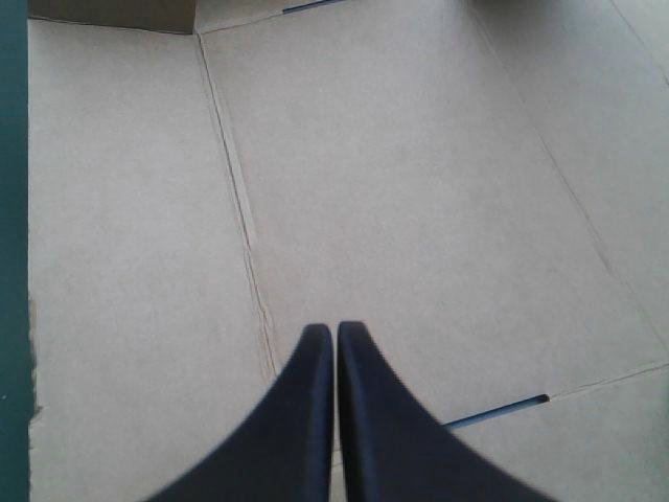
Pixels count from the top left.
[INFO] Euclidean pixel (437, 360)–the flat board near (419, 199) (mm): 109
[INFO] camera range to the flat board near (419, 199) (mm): 350
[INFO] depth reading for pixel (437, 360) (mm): 298
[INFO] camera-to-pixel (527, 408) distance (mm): 288
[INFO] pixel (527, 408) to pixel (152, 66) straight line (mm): 354
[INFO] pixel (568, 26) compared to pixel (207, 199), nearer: pixel (207, 199)
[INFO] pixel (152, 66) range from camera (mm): 405
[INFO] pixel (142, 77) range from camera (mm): 399
